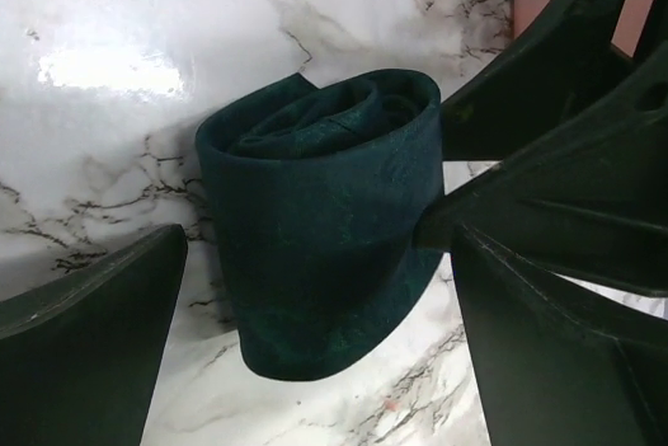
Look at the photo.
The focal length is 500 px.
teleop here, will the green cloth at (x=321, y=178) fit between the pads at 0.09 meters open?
Yes
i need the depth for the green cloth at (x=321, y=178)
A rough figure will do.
Estimated at 13 centimeters.
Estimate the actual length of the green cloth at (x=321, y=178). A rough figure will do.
Probably 10 centimeters.
